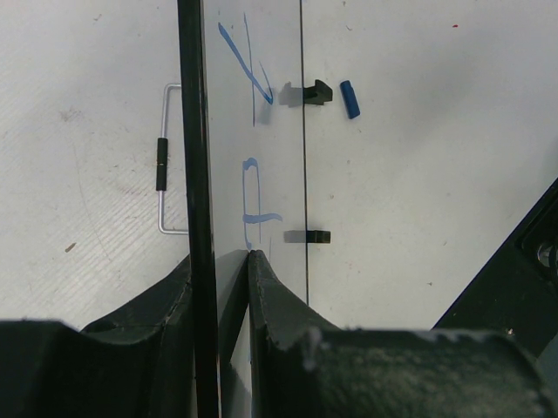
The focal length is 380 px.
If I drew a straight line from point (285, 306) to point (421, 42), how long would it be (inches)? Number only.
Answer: 18.1
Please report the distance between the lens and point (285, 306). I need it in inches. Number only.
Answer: 3.5
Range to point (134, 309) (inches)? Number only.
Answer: 3.2
